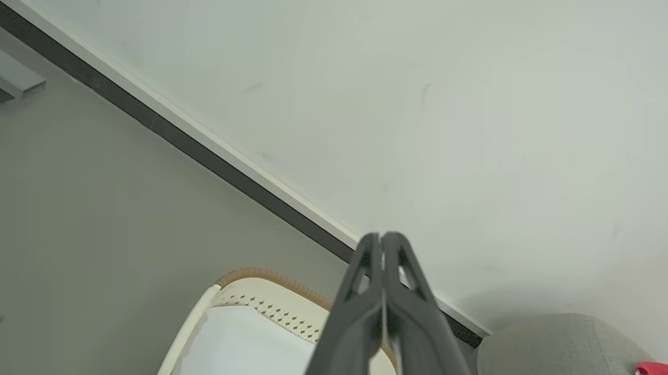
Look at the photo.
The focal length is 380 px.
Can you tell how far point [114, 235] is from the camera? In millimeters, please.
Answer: 557
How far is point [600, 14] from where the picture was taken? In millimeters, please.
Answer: 467
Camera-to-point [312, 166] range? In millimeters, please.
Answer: 697
